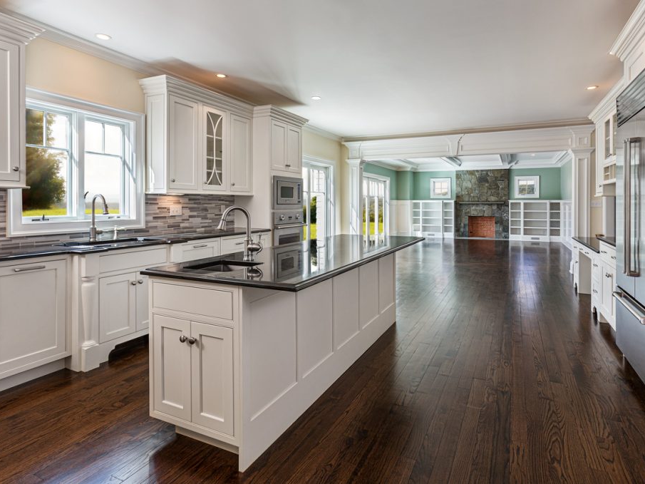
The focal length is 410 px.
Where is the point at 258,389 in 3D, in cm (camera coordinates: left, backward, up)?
(31, -199, -71)

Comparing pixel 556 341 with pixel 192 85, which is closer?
pixel 556 341

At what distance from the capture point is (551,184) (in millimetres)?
13934

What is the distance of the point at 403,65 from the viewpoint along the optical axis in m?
4.26

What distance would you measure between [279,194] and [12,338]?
3.40 meters

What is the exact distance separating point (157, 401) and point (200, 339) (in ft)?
1.57

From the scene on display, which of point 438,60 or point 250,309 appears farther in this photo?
point 438,60

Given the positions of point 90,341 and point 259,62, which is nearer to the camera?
point 90,341

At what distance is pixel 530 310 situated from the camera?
184 inches

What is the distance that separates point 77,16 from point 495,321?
4.61 metres

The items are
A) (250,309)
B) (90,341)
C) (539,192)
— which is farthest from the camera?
(539,192)

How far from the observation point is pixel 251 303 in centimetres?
191

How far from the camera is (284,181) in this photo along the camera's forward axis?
5656mm

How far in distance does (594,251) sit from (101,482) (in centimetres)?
465

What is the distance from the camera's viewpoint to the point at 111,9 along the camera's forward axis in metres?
3.09

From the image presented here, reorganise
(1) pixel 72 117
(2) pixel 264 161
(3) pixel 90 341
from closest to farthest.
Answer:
(3) pixel 90 341 < (1) pixel 72 117 < (2) pixel 264 161

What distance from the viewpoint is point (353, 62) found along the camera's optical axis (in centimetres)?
418

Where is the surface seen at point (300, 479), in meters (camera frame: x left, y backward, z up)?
(0.10, -1.80, -1.05)

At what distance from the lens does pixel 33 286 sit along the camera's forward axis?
2.84 metres

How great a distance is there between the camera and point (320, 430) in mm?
2208

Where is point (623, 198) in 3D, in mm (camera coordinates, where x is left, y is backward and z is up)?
(-2014, -2680, 290)

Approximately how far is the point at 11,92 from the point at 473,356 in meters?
3.91

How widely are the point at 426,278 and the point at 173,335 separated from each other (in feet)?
17.5
